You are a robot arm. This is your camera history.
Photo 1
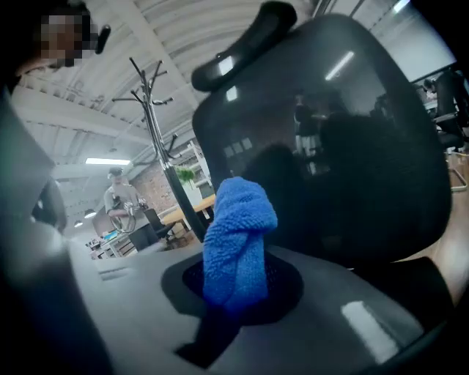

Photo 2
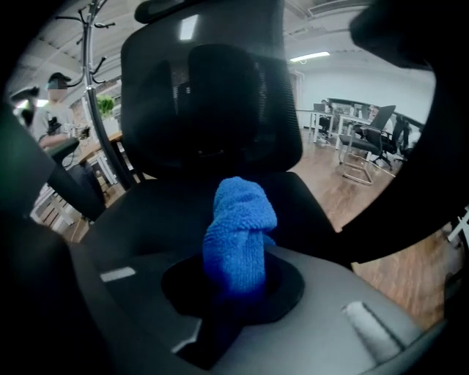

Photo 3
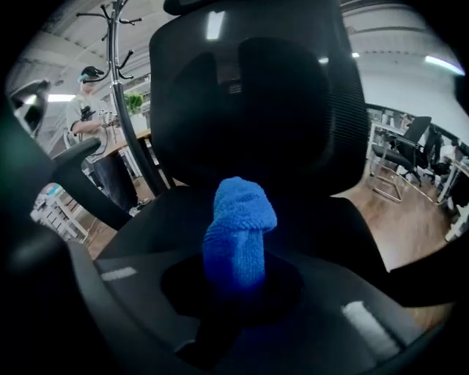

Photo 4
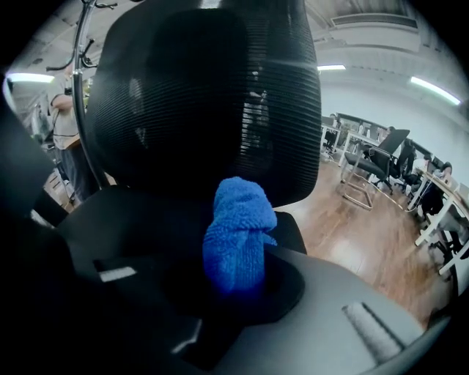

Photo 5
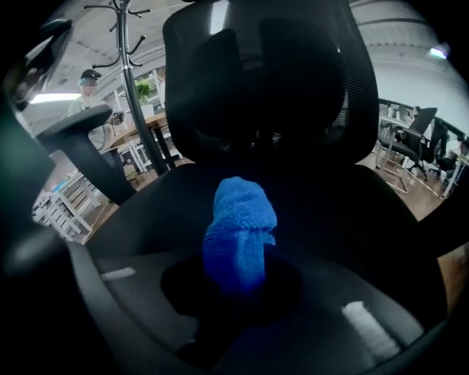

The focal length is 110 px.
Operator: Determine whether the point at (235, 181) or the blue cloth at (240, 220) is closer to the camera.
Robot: blue cloth at (240, 220)
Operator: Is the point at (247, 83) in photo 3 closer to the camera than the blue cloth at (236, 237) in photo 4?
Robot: No.
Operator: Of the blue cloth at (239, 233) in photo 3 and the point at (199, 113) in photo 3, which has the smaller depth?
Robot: blue cloth at (239, 233) in photo 3
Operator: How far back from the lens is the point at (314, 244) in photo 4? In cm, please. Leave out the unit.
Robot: 60.8
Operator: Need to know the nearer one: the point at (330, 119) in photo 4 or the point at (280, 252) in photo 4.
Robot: point at (280, 252) in photo 4
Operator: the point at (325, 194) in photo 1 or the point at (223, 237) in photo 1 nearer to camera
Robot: point at (223, 237) in photo 1
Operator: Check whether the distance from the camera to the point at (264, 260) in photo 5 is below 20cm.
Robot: Yes.
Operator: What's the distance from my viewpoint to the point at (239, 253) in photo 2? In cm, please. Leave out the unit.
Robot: 6.6
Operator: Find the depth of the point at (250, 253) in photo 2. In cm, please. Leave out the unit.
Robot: 6.8
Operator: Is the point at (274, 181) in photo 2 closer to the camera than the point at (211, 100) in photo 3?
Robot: No.
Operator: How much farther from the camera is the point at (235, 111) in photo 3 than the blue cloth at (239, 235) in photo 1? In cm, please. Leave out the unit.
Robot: 9.4
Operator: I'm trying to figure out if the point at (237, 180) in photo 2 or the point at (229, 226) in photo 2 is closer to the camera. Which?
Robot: point at (229, 226) in photo 2
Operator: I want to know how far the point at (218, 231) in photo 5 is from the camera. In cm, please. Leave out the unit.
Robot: 7.0
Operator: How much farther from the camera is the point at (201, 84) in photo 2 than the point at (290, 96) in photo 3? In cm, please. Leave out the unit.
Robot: 3.0
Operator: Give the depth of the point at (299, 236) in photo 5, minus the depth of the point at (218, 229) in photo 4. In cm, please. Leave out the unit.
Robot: 4.3
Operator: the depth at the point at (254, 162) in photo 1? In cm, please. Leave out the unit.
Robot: 18.8
